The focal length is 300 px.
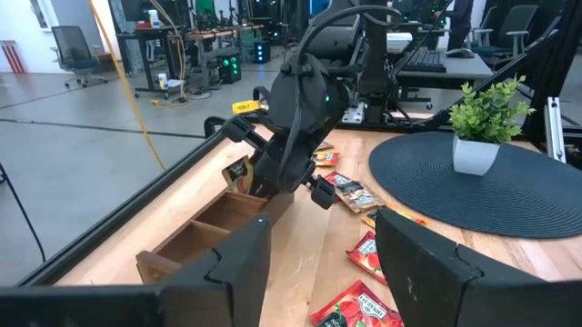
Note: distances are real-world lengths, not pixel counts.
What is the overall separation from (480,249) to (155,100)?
4.295 meters

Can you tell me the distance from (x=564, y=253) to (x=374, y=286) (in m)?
0.256

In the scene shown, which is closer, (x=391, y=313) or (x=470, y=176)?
(x=391, y=313)

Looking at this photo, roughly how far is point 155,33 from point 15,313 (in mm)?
4346

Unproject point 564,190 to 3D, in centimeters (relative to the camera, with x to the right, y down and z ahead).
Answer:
(45.6, 4.0, 49.0)

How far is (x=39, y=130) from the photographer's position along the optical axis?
3.136 metres

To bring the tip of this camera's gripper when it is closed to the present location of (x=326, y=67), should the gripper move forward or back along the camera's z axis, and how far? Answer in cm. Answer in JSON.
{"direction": "forward", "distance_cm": 21.5}

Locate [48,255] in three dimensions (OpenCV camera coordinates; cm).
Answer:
(-125.8, 45.9, 149.7)

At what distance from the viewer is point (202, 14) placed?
4.011 metres

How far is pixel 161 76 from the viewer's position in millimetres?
4018

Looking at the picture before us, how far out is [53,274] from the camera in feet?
1.139

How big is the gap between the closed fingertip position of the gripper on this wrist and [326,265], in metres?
0.276

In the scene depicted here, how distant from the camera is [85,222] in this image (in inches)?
68.04

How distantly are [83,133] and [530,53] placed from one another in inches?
142.09

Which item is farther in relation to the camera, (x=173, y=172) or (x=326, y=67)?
(x=173, y=172)

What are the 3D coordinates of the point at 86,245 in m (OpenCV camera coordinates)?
(-0.275, 0.106, 0.388)

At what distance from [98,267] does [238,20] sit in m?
5.118

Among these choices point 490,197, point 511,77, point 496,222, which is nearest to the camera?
point 496,222

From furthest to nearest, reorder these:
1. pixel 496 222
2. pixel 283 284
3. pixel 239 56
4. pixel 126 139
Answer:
pixel 239 56 > pixel 126 139 > pixel 496 222 > pixel 283 284

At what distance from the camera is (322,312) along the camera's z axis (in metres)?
0.306

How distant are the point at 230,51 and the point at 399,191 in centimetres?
468.6

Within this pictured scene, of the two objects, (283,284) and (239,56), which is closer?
(283,284)

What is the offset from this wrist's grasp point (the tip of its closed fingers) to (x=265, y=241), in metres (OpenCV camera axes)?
(-0.019, 0.004, -0.020)

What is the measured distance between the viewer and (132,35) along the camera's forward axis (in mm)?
3684

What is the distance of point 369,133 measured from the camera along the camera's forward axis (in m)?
0.738

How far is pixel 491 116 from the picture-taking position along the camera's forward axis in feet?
1.603

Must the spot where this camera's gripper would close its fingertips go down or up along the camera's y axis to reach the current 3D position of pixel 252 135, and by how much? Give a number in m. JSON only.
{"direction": "up", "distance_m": 0.061}
